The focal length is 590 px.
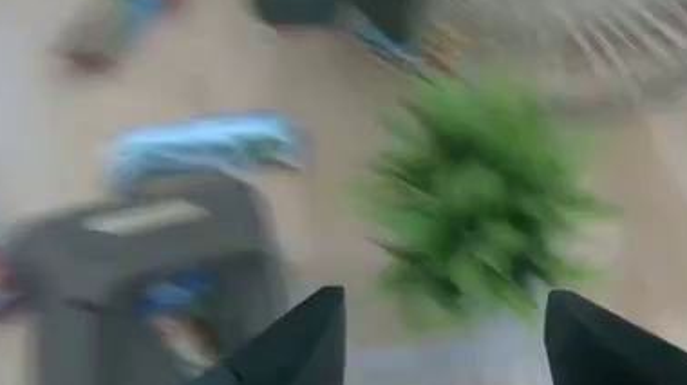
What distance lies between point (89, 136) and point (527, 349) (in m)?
0.327

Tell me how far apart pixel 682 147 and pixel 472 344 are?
0.191m

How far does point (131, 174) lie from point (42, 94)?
0.365 ft

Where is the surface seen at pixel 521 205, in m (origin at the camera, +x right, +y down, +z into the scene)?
(0.070, 0.005, 0.223)

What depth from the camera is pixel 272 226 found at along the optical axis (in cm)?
37.4

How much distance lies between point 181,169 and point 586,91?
277 mm

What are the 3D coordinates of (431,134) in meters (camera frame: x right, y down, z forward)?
(0.036, -0.023, 0.236)

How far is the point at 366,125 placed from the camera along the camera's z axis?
39.9 cm

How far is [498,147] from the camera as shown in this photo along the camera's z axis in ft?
0.728

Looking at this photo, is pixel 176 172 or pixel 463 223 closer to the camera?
pixel 463 223

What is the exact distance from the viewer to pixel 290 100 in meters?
0.417

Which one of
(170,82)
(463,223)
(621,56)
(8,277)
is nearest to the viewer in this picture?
(463,223)

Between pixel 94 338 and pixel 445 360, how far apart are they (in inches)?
8.11

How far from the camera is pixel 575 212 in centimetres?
22.6

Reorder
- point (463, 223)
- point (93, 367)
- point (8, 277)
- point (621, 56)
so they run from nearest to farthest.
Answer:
point (463, 223), point (8, 277), point (93, 367), point (621, 56)

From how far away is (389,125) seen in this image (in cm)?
39.7

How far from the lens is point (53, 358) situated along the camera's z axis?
0.316m

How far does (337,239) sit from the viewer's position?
36.4 cm

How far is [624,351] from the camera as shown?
74mm

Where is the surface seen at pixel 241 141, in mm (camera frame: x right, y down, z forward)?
(-66, -33, 393)

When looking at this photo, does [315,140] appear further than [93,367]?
Yes

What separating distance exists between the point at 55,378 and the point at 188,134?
168mm

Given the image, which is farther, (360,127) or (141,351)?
(360,127)
